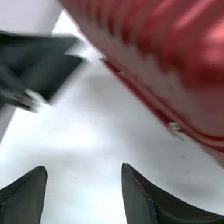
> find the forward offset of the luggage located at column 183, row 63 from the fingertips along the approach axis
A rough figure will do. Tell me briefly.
About 0.07 meters along the axis.
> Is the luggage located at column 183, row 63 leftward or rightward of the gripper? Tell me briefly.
Pretty sure it's right.
